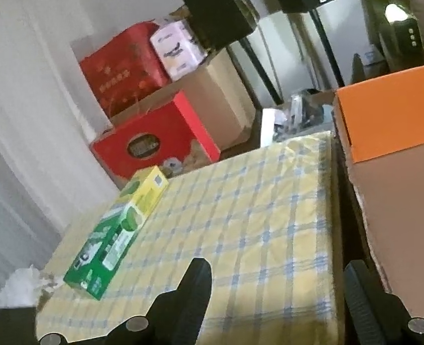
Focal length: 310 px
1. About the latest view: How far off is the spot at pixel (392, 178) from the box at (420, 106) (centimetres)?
8.8 centimetres
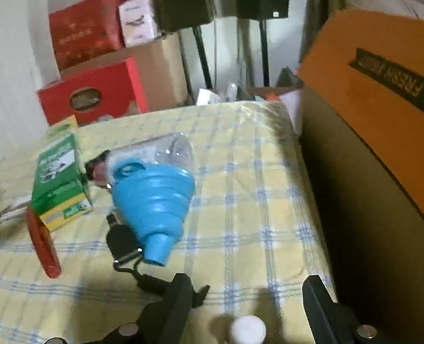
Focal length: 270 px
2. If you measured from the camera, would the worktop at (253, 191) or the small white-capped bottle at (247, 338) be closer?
The small white-capped bottle
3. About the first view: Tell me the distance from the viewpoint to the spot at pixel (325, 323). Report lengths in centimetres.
19.7 centimetres
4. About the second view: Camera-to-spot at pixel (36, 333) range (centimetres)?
14.3 centimetres
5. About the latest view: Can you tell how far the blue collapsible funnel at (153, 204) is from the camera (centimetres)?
18.5 centimetres
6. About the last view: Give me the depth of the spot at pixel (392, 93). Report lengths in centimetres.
12.9 centimetres
